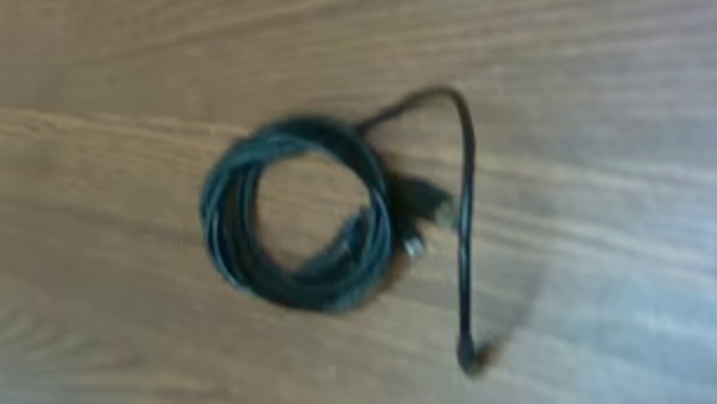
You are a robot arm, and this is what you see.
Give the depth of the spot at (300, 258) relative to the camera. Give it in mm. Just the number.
452
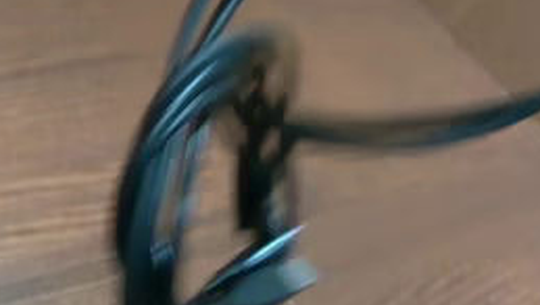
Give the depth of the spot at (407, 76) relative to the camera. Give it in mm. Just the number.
873
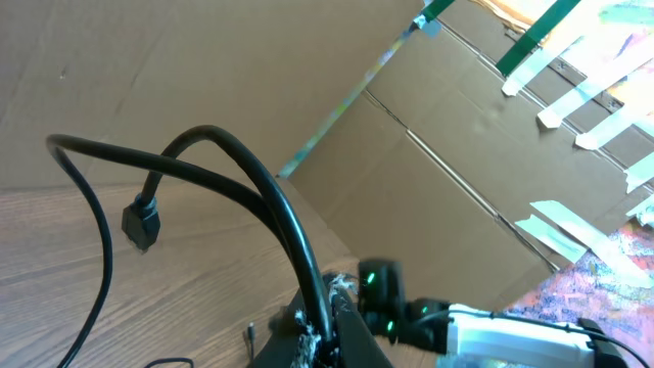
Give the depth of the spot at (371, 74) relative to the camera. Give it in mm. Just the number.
1128
